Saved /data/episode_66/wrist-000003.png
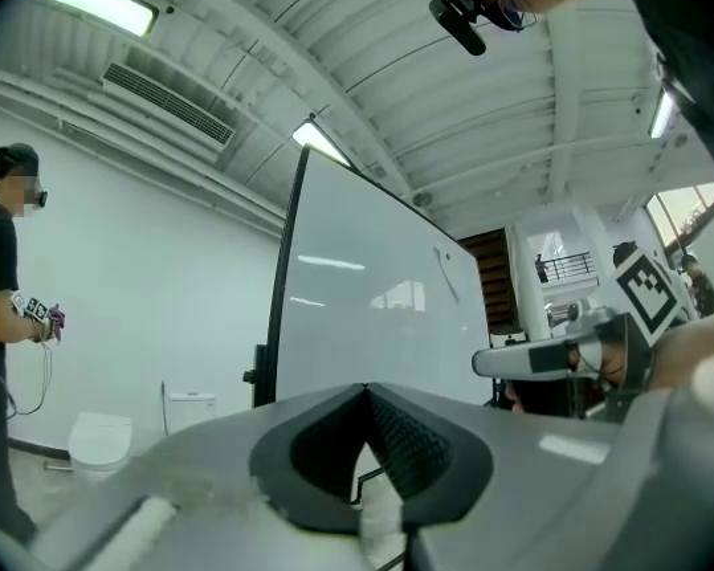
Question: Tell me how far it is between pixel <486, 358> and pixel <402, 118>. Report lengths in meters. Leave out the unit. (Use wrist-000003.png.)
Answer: 1.88

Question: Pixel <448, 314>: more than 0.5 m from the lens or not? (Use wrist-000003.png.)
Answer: yes

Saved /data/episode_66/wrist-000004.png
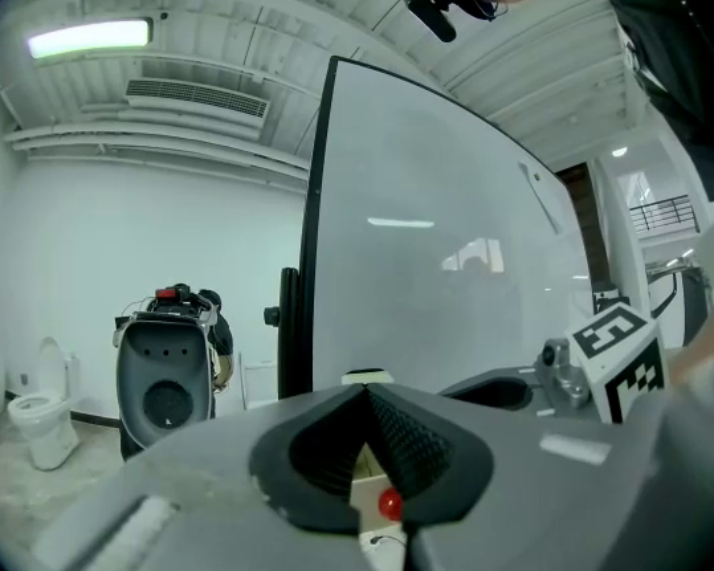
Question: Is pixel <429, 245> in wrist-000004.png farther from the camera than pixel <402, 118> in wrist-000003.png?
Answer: no

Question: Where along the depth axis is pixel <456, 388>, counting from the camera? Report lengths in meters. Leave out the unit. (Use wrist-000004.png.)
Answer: 0.17

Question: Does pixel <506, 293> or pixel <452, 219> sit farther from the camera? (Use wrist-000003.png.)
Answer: pixel <506, 293>

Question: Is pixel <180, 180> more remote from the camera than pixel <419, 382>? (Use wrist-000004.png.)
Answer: yes

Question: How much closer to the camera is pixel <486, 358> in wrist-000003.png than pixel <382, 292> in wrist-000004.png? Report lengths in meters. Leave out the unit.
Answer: 0.13

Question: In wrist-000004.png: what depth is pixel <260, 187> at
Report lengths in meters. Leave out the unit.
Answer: 1.92

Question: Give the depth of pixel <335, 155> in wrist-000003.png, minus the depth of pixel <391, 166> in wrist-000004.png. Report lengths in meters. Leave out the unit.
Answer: 1.04

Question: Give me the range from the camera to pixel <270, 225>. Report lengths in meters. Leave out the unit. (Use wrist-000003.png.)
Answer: 2.24

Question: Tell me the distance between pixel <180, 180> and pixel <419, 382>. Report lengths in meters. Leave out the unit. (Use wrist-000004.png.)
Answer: 2.66

